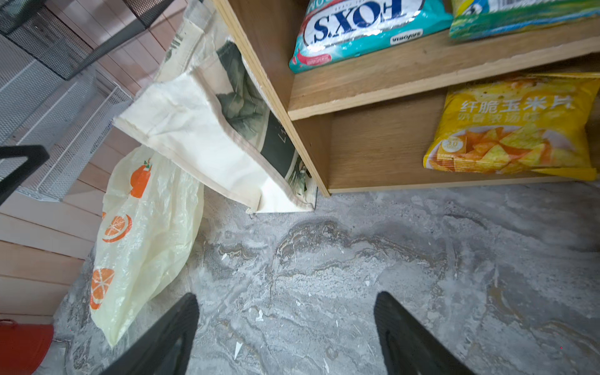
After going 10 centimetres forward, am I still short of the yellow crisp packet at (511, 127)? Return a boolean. True
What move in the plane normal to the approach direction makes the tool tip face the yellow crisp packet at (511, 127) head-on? Right 25.5 centimetres, then up 3.6 centimetres.
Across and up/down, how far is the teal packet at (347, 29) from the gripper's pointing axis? Right 5.6 centimetres, then up 11.8 centimetres.
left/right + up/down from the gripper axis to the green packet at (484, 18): Right 12.6 centimetres, then up 11.5 centimetres.
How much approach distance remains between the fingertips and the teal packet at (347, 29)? 15.6 centimetres.
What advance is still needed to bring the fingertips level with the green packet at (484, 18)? 9.6 centimetres.
